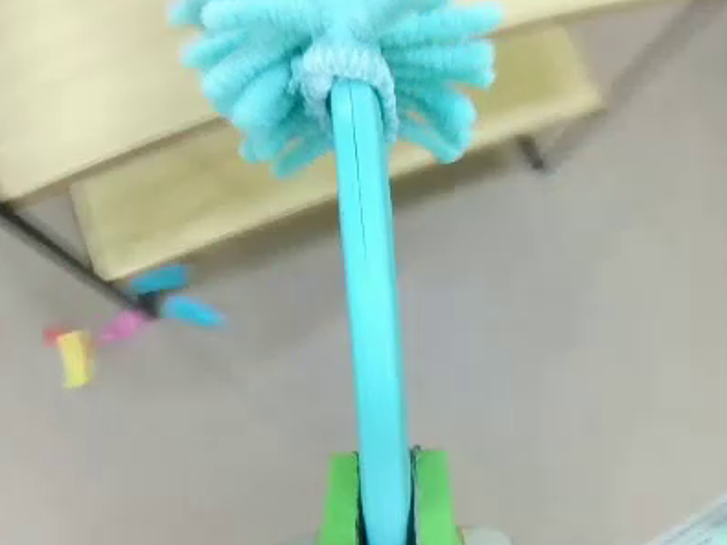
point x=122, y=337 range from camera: 59.1 centimeters
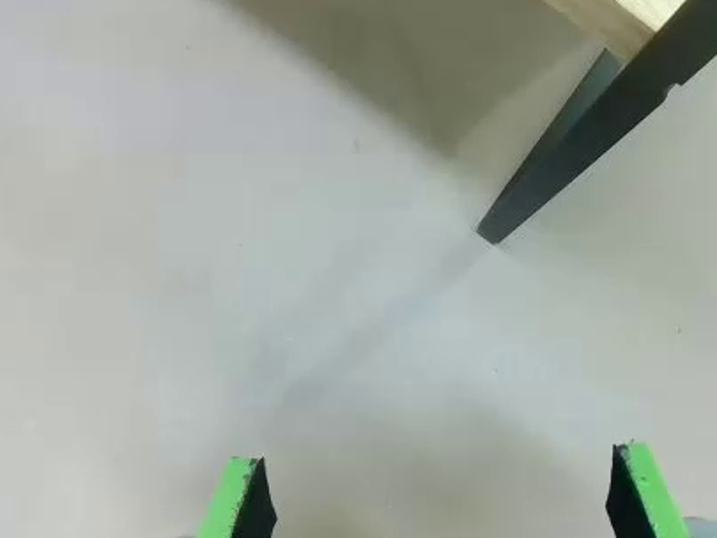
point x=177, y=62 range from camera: 28.2 centimeters
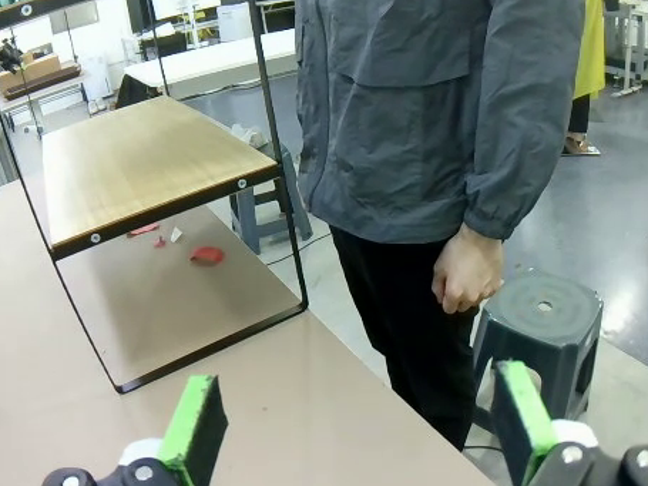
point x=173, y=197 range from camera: 42.1 centimeters
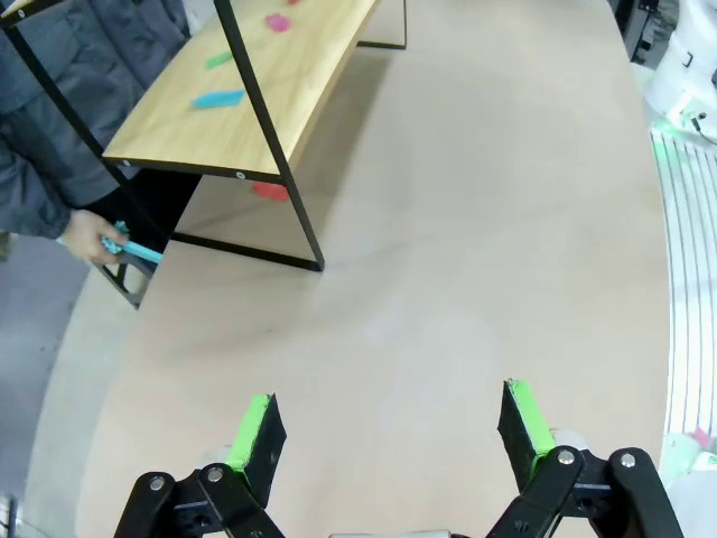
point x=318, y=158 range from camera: 48.9 centimeters
